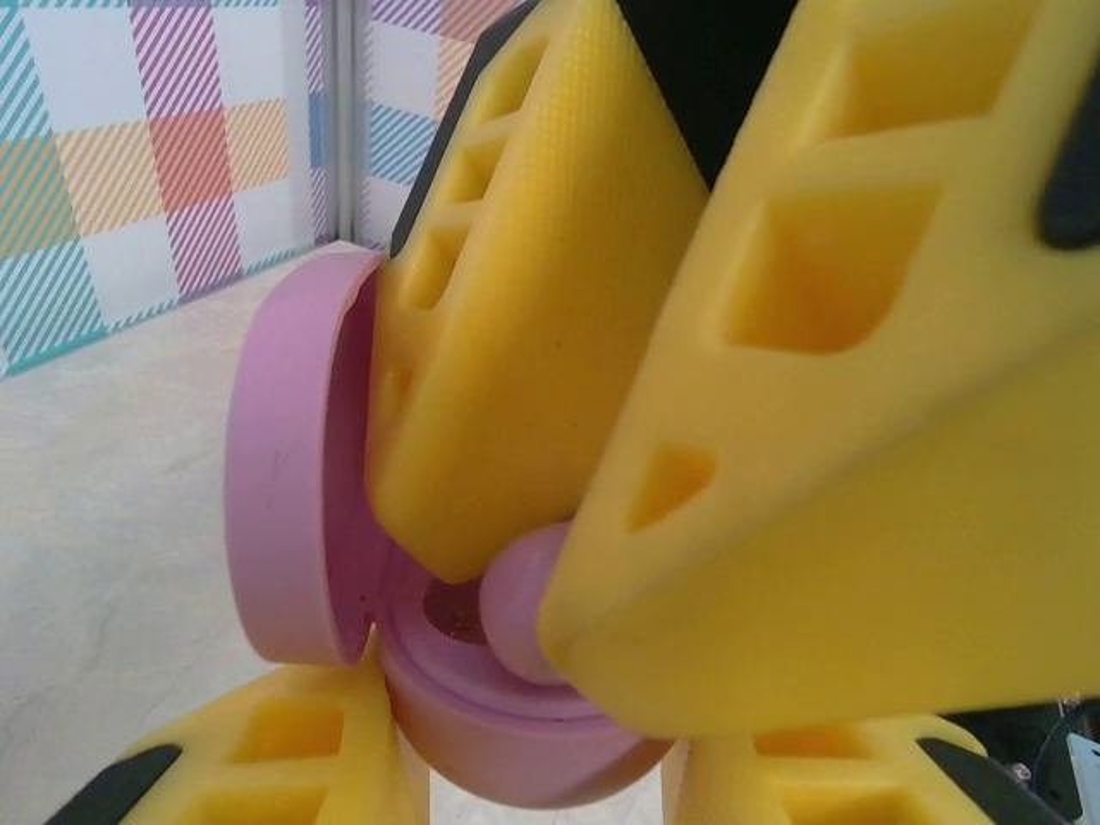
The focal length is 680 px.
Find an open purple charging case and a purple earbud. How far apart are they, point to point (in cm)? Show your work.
Open purple charging case: pixel (294, 499), depth ≈ 5.2 cm
Purple earbud: pixel (518, 602), depth ≈ 6.1 cm
Difference across the image ≈ 2.0 cm
Depth difference = 6.1 - 5.2 = 0.9 cm
Distance = √(difference across the image² + depth difference²) = √(2.0² + 0.9²) = 2.2 cm
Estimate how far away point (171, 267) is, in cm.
68.7
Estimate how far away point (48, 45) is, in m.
0.519
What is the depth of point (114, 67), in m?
0.568
